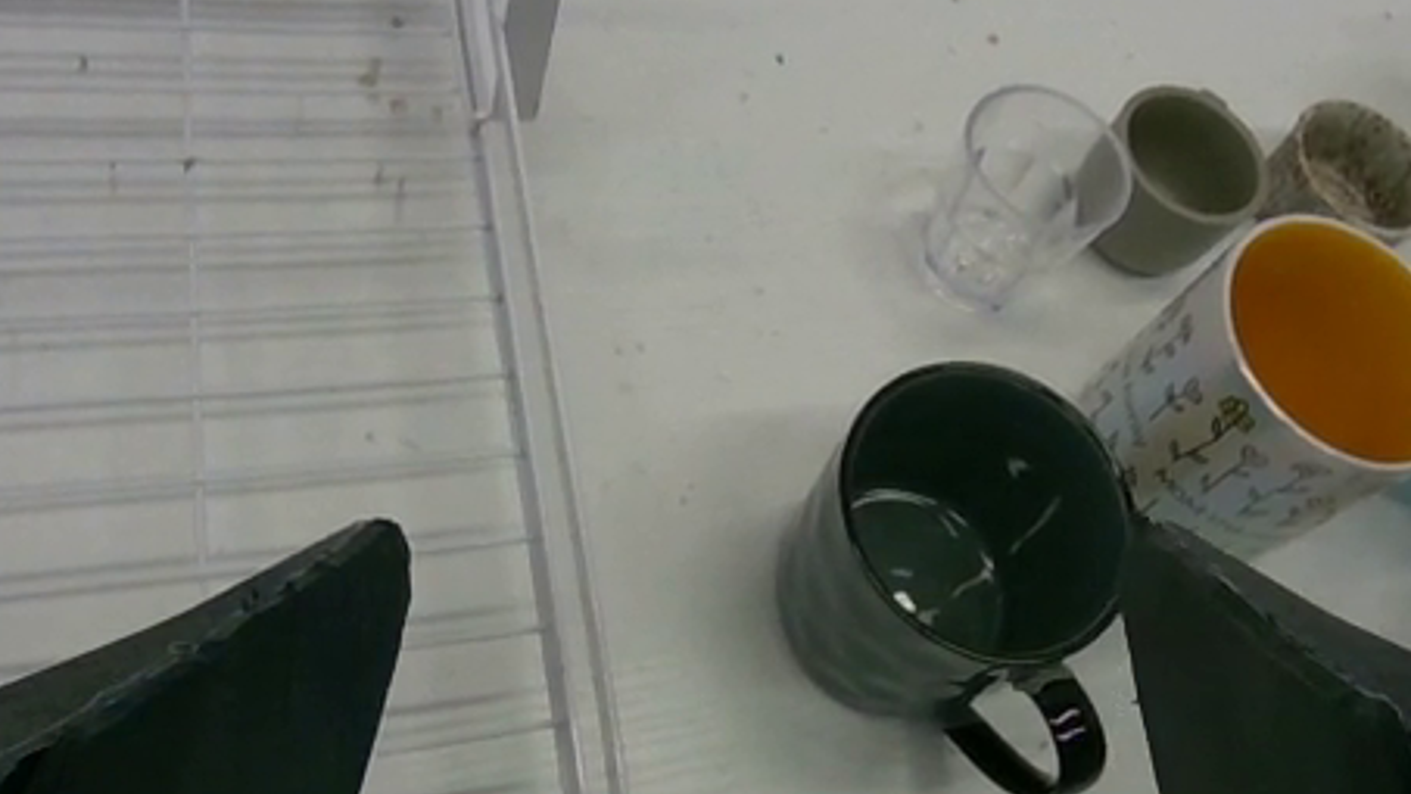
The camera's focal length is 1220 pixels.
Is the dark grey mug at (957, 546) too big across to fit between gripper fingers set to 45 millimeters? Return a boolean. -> true
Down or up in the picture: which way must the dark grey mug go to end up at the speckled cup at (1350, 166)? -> up
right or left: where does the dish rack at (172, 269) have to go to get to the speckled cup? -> right
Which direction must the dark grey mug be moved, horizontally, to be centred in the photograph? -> left
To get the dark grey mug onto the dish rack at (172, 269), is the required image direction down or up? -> up
